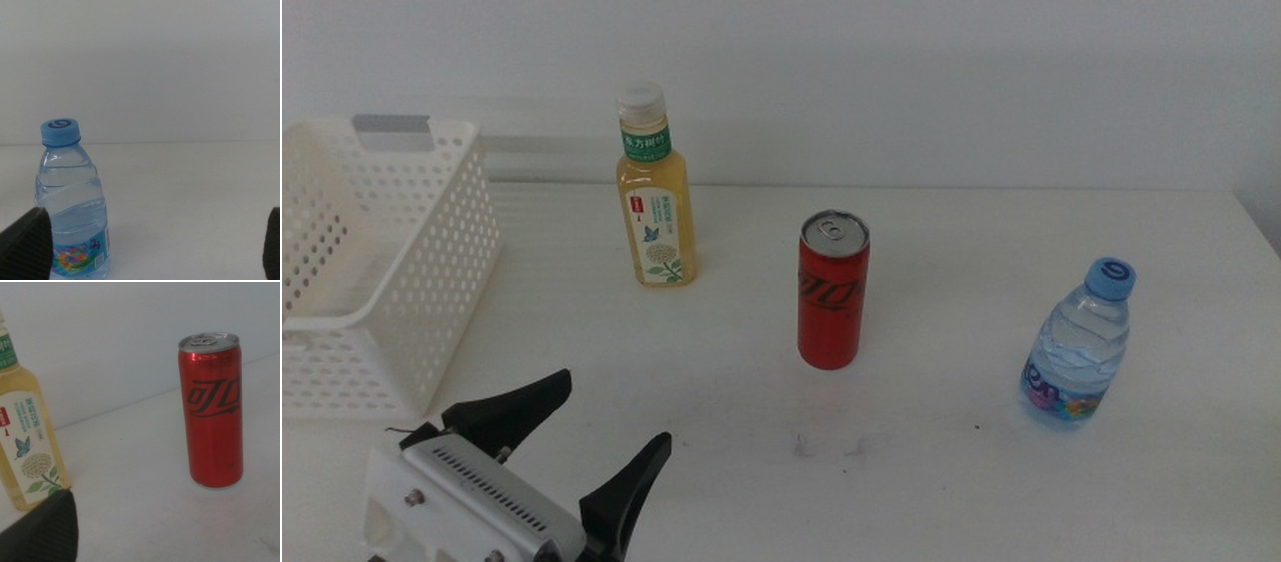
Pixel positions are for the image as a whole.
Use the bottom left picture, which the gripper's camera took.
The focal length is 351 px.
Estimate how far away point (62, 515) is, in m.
0.104
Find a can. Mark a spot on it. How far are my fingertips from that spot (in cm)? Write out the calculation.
Where the fingertips would meet: at (186, 508), depth ≈ 11.9 cm
Can: at (211, 410), depth ≈ 30.8 cm
Ahead = object depth − fingertip depth = 30.8 − 11.9 = 18.9 cm
Right of the fingertips ≈ 2.9 cm
Down from the fingertips ≈ -4.1 cm
Straight-line distance = √(ahead² + right² + down²) = √(18.9² + 2.9² + (-4.1)²) = 19.6 cm
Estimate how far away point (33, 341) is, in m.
0.478
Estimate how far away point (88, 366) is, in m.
0.530
